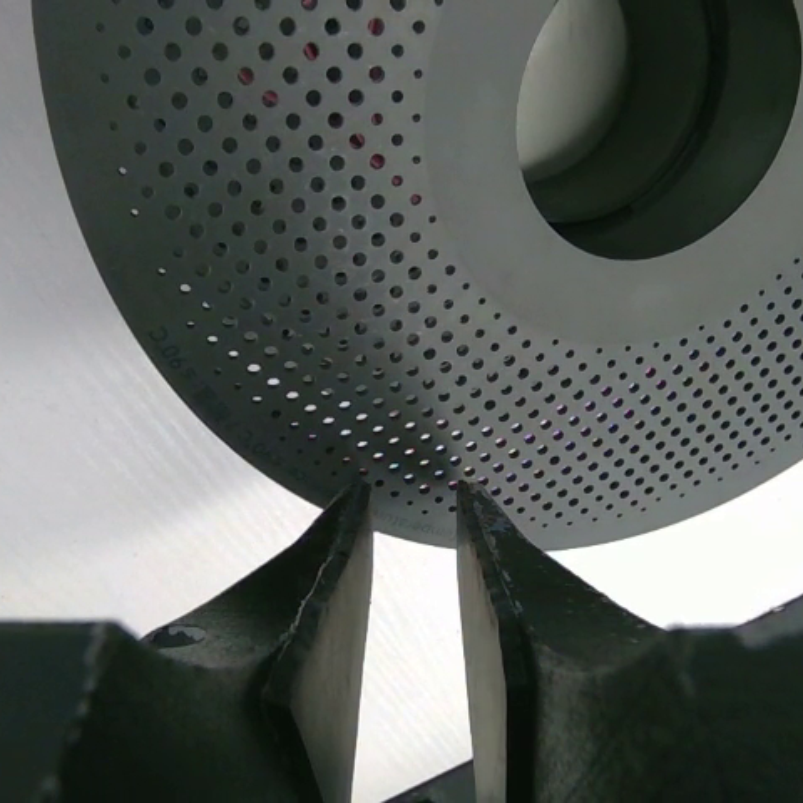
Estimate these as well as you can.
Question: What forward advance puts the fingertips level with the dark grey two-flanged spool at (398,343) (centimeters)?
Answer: Only counting the approach direction, the dark grey two-flanged spool at (398,343) is forward of the fingertip plane by 2.2 centimeters.

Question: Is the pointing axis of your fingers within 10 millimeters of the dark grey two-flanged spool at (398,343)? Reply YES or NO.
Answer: NO

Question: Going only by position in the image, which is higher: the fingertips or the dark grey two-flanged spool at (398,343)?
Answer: The dark grey two-flanged spool at (398,343) is higher in the image.

